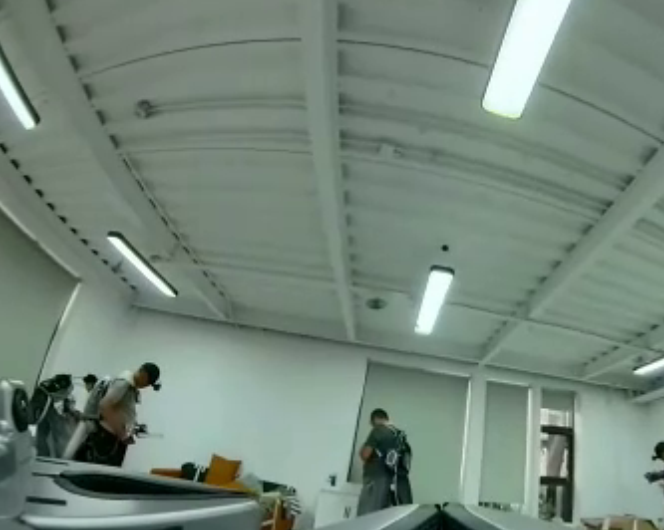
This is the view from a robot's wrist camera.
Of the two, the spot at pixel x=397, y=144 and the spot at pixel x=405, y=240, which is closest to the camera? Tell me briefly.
Should be the spot at pixel x=397, y=144.

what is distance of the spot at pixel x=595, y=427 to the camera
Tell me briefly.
2.84 m.

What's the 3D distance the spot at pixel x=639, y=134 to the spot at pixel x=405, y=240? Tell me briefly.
Estimated: 1.79 m.

